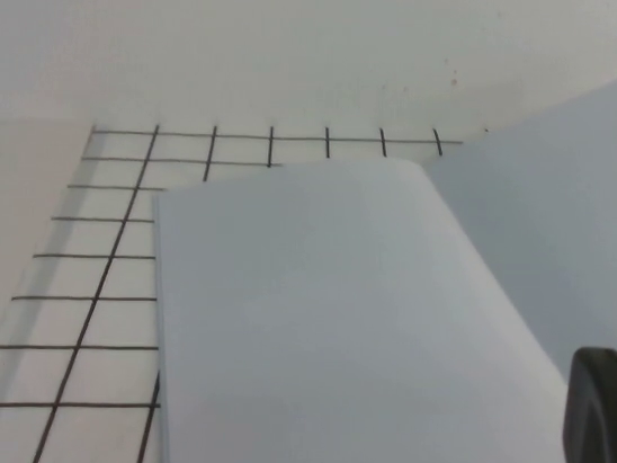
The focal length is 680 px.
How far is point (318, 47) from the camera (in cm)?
56.6
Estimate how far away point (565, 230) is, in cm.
49.4
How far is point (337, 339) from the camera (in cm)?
41.0
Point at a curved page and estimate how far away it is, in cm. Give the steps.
Location: (346, 346)
Edges: (161, 329), (521, 320)
Apparent size = sqrt((521 - 161)^2 + (329 - 320)^2) = 360 px
True size ≈ 22.2 cm
Depth = focal length * true size / apparent size = 680 * 22.2 / 360 = 41.9 cm
